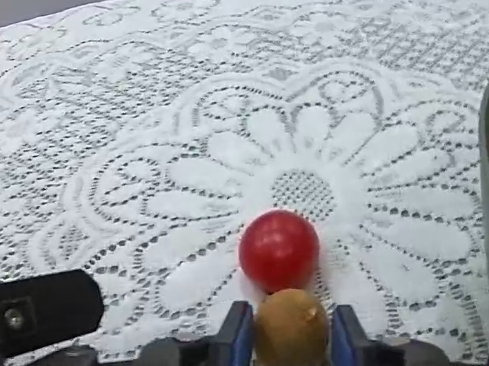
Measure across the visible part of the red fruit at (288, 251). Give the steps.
Physical size ≈ 3.0 cm
Endpoints: (238, 251), (318, 251)
Apparent size = 318 - 238 = 80 px
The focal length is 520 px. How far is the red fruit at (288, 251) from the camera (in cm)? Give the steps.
Distance = focal length · physical size / apparent size = 520 · 3.0 / 80 = 19.5 cm
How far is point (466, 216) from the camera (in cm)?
21.9
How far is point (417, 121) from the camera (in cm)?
27.3
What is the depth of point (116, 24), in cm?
41.6
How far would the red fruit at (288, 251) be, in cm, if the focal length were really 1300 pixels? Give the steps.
Distance = focal length · physical size / apparent size = 1300 · 3.0 / 80 = 48.8 cm
